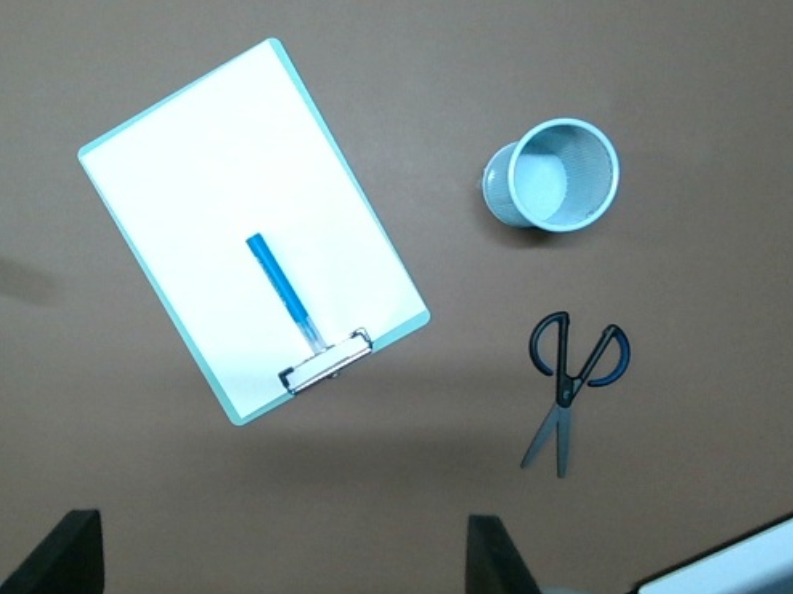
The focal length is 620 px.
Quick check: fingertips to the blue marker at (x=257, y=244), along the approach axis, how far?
About 17.2 inches, forward only.

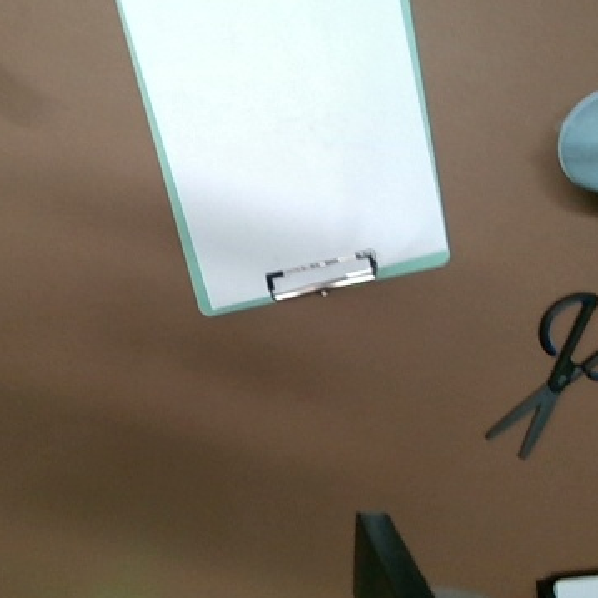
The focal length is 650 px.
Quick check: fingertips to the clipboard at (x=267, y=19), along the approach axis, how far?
About 14.7 inches, forward only.

